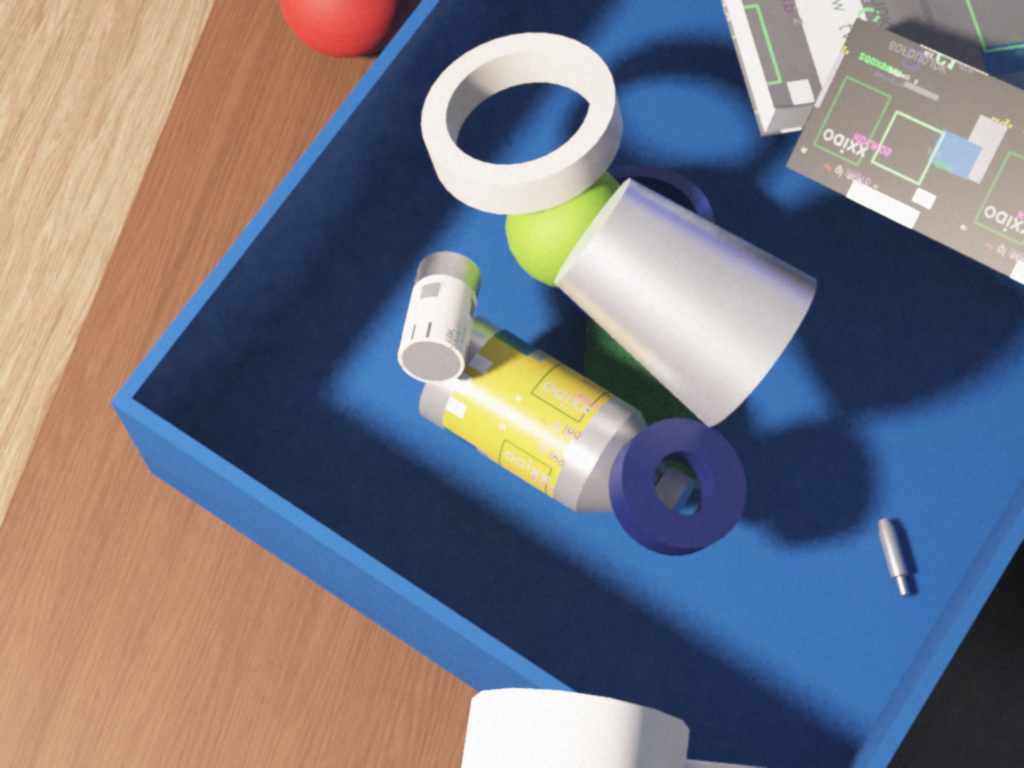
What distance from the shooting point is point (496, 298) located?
110.2 centimetres

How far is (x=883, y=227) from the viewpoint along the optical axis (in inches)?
43.98

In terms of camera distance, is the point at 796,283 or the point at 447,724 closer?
the point at 796,283

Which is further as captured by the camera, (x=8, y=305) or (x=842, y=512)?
(x=8, y=305)

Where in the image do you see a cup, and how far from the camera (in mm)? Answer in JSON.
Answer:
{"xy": [686, 298], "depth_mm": 934}

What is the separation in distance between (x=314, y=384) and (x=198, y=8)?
3.170 feet

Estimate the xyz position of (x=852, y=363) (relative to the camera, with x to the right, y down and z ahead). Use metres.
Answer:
(0.187, -0.011, 1.090)

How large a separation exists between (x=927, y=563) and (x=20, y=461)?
100.1 centimetres

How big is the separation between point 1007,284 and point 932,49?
0.151 metres

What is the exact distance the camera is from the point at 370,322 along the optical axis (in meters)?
1.096

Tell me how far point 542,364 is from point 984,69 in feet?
0.912

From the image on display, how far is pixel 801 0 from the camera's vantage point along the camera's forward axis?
3.401 ft

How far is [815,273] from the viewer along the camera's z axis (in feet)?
3.634

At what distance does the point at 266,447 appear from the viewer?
1072mm

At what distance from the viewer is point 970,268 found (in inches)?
43.67

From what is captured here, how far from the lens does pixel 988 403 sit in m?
1.083

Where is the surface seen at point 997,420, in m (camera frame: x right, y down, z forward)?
(0.265, 0.020, 1.080)

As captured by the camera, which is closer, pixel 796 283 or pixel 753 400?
pixel 796 283
